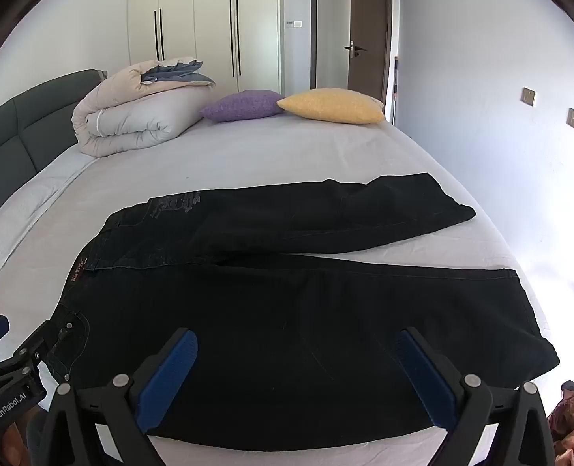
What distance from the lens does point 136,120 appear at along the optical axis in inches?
31.09

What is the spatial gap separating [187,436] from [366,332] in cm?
21.0

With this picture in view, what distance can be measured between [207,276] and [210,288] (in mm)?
21

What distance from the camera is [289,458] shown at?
0.471 feet

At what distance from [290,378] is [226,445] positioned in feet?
0.301

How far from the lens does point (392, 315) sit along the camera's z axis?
0.237m

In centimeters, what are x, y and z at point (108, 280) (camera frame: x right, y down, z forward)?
(-27.2, 6.4, 29.2)

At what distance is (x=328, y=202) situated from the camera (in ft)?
1.310

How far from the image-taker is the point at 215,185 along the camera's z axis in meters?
0.503

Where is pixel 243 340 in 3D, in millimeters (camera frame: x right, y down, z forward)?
(-45, 108, 227)

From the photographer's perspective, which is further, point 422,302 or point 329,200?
point 329,200

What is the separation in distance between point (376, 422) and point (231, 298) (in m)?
0.202

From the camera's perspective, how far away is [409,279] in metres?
0.276

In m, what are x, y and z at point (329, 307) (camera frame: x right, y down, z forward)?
(0.046, 0.081, 0.253)

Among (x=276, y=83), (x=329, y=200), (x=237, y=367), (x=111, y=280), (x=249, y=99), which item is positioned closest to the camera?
(x=237, y=367)

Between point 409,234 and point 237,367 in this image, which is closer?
point 237,367

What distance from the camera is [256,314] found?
0.822 feet

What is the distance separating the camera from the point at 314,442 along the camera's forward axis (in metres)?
0.150

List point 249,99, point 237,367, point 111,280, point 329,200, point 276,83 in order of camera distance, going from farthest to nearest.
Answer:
point 276,83
point 249,99
point 329,200
point 111,280
point 237,367

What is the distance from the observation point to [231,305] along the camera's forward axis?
25.9cm

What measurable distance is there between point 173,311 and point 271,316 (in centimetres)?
11.6

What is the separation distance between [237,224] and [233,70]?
2997 millimetres

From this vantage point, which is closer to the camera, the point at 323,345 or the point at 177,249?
the point at 323,345
